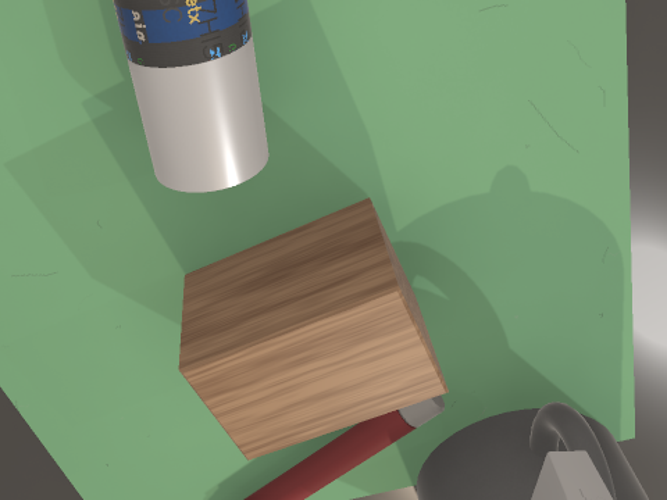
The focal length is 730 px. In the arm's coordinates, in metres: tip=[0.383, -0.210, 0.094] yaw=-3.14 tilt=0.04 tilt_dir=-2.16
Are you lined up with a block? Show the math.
Block: pixel (306, 334)
Where the gripper would land: (241, 168)
Gap right in the image ≈ 0.017 m
Gap up in the image ≈ -0.028 m
Image right, in the arm's axes = (cos(yaw), sin(yaw)) = (cos(-3.14), sin(-3.14)) = (-1.000, -0.002)
Image up, in the arm's axes = (-sin(yaw), cos(yaw)) = (0.002, -1.000)
Move = gap right × image right + gap up × image up = 0.017 × (-1.000, -0.002) + (-0.028) × (0.002, -1.000) = (-0.017, 0.028) m
Target = tip + move = (0.383, -0.210) + (-0.017, 0.028) = (0.366, -0.182) m
Length of the move = √((-0.017)² + 0.028²) = 0.033 m
Lined up (within 0.02 m)? 0.033 ≥ 0.02, so no
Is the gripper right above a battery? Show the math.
Battery: pixel (196, 89)
Where the gripper would land: (241, 168)
Gap right in the image ≈ -0.010 m
Gap up in the image ≈ 0.040 m
Image right, in the arm's axes = (cos(yaw), sin(yaw)) = (cos(-3.14), sin(-3.14)) = (-1.000, -0.002)
Image up, in the arm's axes = (-sin(yaw), cos(yaw)) = (0.002, -1.000)
Move = gap right × image right + gap up × image up = -0.010 × (-1.000, -0.002) + 0.040 × (0.002, -1.000) = (0.010, -0.040) m
Target = tip + move = (0.383, -0.210) + (0.010, -0.040) = (0.393, -0.250) m
Length of the move = √(0.010² + (-0.040)²) = 0.041 m
Lined up (within 0.02 m)? 0.041 ≥ 0.02, so no
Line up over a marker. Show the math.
Marker: pixel (348, 452)
Where the gripper would land: (241, 168)
Gap right in the image ≈ 0.039 m
Gap up in the image ≈ -0.124 m
Image right, in the arm's axes = (cos(yaw), sin(yaw)) = (cos(-3.14), sin(-3.14)) = (-1.000, -0.002)
Image up, in the arm's axes = (-sin(yaw), cos(yaw)) = (0.002, -1.000)
Move = gap right × image right + gap up × image up = 0.039 × (-1.000, -0.002) + (-0.124) × (0.002, -1.000) = (-0.039, 0.124) m
Target = tip + move = (0.383, -0.210) + (-0.039, 0.124) = (0.344, -0.086) m
Length of the move = √((-0.039)² + 0.124²) = 0.130 m
Already lined up (within 0.02 m)? 0.130 ≥ 0.02, so no
